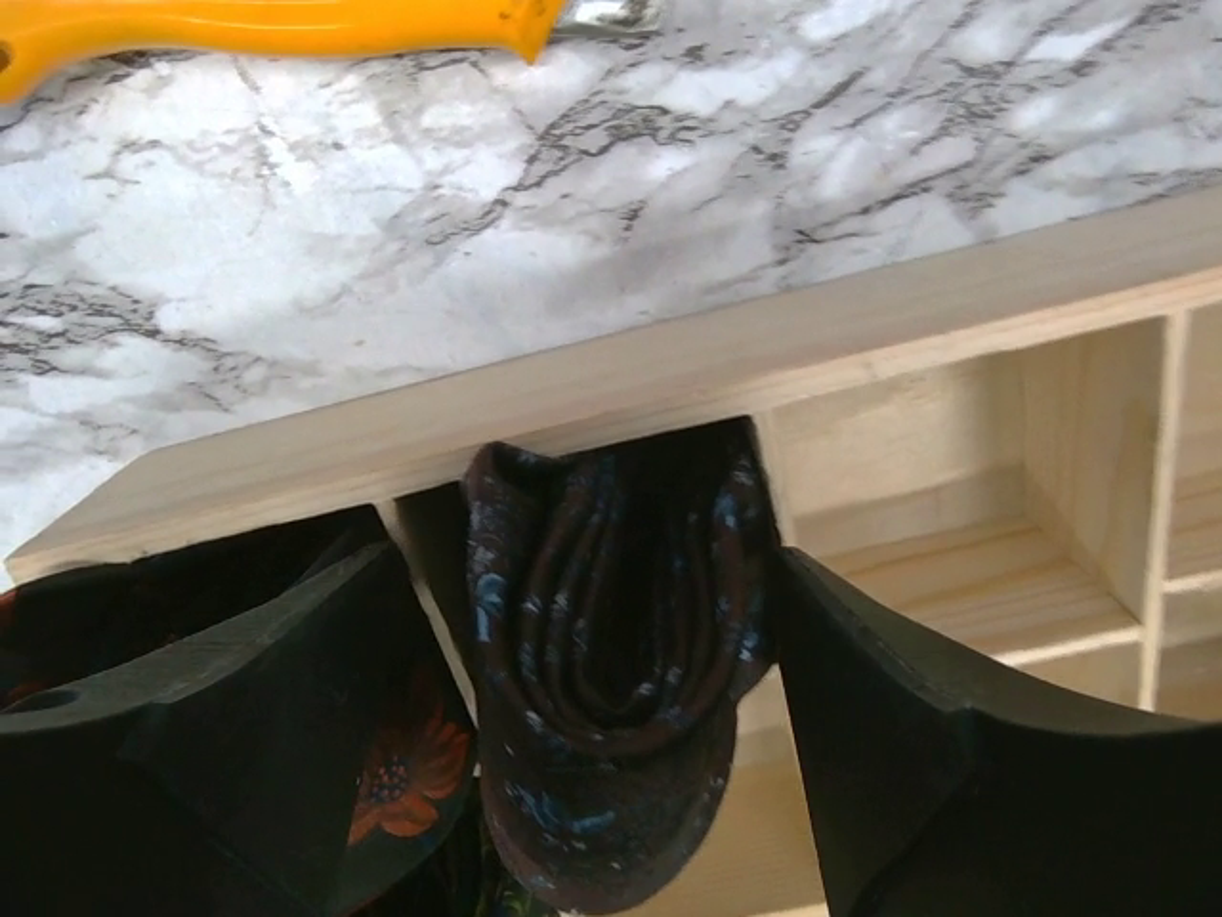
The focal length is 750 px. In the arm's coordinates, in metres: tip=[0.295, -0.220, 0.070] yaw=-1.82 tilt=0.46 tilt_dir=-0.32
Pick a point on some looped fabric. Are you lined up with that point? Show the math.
Looped fabric: pixel (617, 558)
Spot straight below the gripper: (583, 562)
Error right in the image ≈ 0.007 m
Error up in the image ≈ 0.007 m
Image right, in the arm's axes = (cos(yaw), sin(yaw)) = (cos(-1.82), sin(-1.82)) = (-0.247, -0.969)
Image up, in the arm's axes = (-sin(yaw), cos(yaw)) = (0.969, -0.247)
Move = error right × image right + error up × image up = 0.007 × (-0.247, -0.969) + 0.007 × (0.969, -0.247) = (0.005, -0.009) m
New position = tip + move = (0.295, -0.220) + (0.005, -0.009) = (0.300, -0.229) m
Length of the move = √(0.005² + (-0.009)²) = 0.010 m
Lined up (within 0.02 m)? 0.010 < 0.02, so yes
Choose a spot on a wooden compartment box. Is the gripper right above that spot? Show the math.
Wooden compartment box: pixel (990, 419)
Spot straight below the gripper: (583, 562)
Error right in the image ≈ 0.109 m
Error up in the image ≈ 0.010 m
Image right, in the arm's axes = (cos(yaw), sin(yaw)) = (cos(-1.82), sin(-1.82)) = (-0.247, -0.969)
Image up, in the arm's axes = (-sin(yaw), cos(yaw)) = (0.969, -0.247)
Move = error right × image right + error up × image up = 0.109 × (-0.247, -0.969) + 0.010 × (0.969, -0.247) = (-0.017, -0.108) m
New position = tip + move = (0.295, -0.220) + (-0.017, -0.108) = (0.278, -0.328) m
Length of the move = √((-0.017)² + (-0.108)²) = 0.109 m
Lined up (within 0.02 m)? 0.109 ≥ 0.02, so no
